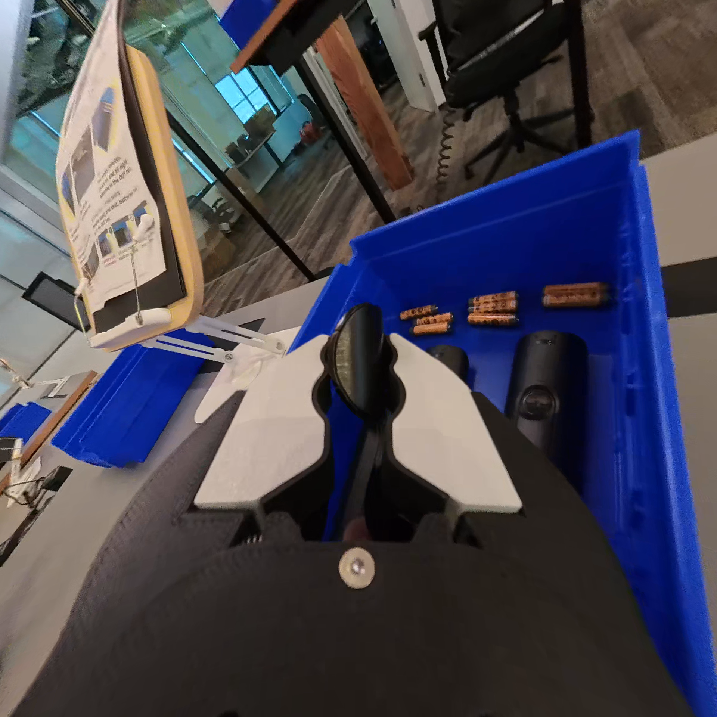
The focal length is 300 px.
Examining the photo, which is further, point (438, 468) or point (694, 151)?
point (694, 151)

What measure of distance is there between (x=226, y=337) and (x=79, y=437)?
1.620ft

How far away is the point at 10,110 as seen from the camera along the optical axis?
10.153ft

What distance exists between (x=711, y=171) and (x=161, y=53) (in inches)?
258.72

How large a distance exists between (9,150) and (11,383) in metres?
2.930

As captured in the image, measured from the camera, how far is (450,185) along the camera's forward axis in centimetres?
208.0

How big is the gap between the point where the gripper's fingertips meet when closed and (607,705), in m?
0.122

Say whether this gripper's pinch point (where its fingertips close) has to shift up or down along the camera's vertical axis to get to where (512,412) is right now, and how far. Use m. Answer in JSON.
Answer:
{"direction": "down", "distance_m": 0.043}

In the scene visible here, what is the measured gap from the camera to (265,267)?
3438mm

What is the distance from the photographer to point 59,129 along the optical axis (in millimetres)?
4321

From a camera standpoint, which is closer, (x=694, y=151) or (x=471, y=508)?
(x=471, y=508)

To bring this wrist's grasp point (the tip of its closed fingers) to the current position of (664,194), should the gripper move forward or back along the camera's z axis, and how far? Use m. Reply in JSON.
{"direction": "forward", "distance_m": 0.104}

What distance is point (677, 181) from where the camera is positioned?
0.248 metres

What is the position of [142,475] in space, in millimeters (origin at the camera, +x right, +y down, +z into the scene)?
(-361, 196, 502)

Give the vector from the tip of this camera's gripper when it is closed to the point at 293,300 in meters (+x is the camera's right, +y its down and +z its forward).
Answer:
(-0.120, -0.099, 0.415)

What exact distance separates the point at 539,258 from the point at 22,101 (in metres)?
6.230

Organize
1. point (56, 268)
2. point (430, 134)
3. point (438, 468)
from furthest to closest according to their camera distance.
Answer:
point (56, 268), point (430, 134), point (438, 468)

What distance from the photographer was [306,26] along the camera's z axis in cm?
110.6

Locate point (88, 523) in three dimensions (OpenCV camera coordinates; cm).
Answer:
(-46.1, 28.1, 51.4)

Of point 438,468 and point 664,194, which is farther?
point 664,194

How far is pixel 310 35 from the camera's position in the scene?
112.9 centimetres

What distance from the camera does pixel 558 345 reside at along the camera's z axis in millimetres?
198

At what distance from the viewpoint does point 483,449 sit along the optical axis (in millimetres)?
76

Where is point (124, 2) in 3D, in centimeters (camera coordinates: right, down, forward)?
(-19.0, -28.9, 24.3)

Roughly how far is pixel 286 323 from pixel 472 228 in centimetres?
35.3

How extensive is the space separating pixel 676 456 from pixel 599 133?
2.162 meters

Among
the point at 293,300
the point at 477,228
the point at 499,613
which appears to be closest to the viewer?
the point at 499,613
